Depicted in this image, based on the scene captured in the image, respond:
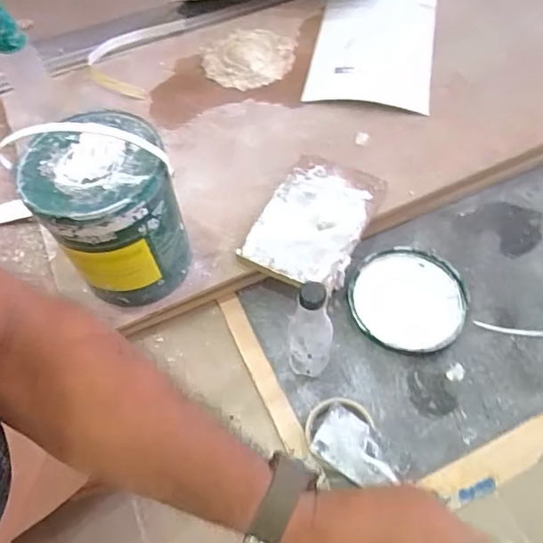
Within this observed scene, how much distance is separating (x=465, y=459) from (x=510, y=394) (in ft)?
0.37

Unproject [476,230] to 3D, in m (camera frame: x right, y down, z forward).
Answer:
(0.328, -0.066, 0.796)

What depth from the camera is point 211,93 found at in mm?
955

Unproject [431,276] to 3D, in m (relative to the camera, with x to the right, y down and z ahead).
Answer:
(0.241, 0.007, 0.752)

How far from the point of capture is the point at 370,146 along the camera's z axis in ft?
2.76

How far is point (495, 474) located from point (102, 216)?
0.56m

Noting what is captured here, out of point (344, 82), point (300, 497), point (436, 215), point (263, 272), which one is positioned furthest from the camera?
point (344, 82)

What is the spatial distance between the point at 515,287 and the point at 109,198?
1.917ft

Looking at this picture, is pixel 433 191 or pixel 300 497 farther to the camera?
pixel 433 191

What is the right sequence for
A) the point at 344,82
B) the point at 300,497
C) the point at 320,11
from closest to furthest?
the point at 300,497, the point at 344,82, the point at 320,11

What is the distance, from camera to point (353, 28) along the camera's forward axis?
96.1 centimetres

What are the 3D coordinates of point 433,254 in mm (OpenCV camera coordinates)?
(249, -27, 769)

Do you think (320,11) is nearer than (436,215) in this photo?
No

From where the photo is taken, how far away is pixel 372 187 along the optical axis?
2.503ft

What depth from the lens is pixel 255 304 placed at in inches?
29.93

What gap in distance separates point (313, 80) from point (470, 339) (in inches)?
21.43

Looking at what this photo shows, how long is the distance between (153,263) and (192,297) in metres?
0.11

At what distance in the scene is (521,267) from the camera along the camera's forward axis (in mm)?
759

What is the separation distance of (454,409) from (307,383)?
0.20 meters

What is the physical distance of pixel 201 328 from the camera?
0.74 m

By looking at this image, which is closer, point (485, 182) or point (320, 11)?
point (485, 182)

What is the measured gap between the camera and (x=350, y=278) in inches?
29.34

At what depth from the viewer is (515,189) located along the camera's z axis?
832 mm
